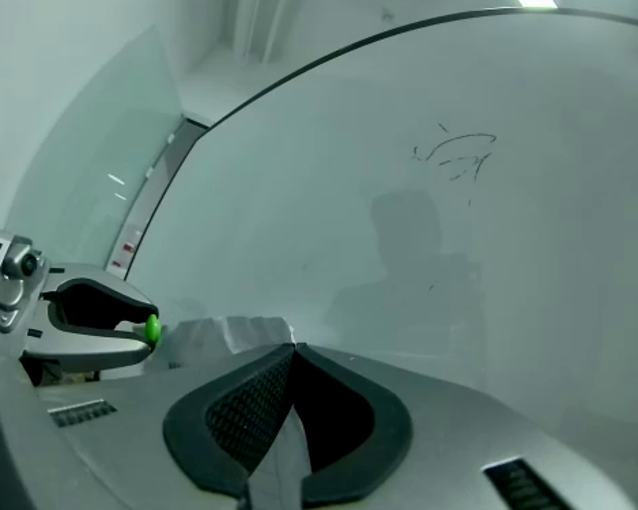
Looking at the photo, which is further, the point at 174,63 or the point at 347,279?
the point at 174,63

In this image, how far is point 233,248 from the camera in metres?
0.19

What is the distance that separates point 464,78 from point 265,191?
0.672 feet

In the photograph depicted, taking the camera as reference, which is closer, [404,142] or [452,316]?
[452,316]

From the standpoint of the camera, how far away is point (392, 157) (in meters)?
0.13

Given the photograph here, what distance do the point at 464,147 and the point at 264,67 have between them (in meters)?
2.51

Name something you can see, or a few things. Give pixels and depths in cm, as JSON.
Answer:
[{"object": "small scribble", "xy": [457, 154], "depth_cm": 10.3}]

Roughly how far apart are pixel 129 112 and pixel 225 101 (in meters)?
0.91

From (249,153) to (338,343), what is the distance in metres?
0.26

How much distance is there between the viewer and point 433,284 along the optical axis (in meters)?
0.09

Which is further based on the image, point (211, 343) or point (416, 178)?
point (211, 343)

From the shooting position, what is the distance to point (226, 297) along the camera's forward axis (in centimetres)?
16.6

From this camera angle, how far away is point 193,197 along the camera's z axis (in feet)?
1.05

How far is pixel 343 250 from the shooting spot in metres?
0.12

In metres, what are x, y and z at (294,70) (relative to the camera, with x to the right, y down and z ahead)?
(-0.227, -2.030, 1.744)

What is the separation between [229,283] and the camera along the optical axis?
0.561 feet

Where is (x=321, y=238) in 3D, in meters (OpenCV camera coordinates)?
(0.002, -0.011, 0.136)

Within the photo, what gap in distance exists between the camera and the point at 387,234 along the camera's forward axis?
0.370ft
